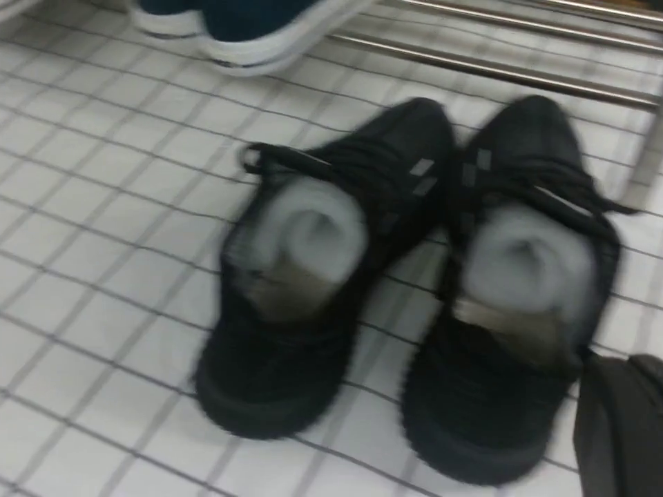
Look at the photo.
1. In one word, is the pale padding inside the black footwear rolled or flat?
Rolled
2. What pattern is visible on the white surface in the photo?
The white surface shows a grid of dark intersecting lines.
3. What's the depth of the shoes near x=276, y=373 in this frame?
303mm
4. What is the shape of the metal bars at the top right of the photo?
Long, straight and thin
